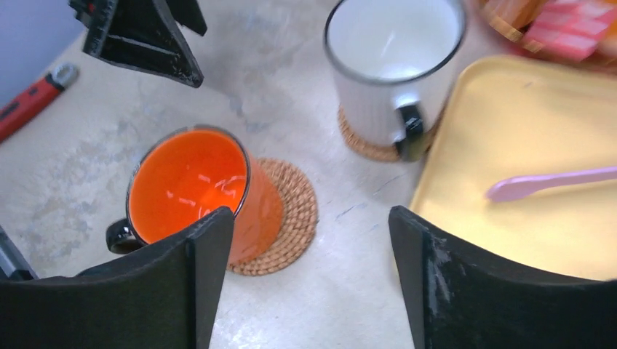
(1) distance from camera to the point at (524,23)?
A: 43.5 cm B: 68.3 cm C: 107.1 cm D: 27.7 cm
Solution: D
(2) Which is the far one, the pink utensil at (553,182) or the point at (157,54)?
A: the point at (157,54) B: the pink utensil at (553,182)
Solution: A
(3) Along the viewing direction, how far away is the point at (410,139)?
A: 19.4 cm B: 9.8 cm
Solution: A
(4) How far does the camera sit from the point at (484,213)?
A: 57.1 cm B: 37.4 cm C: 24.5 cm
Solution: C
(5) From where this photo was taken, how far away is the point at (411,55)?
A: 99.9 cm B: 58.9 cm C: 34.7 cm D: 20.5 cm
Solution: D
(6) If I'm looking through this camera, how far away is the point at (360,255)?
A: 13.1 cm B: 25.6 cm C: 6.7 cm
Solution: B
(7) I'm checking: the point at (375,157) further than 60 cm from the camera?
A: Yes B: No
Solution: B
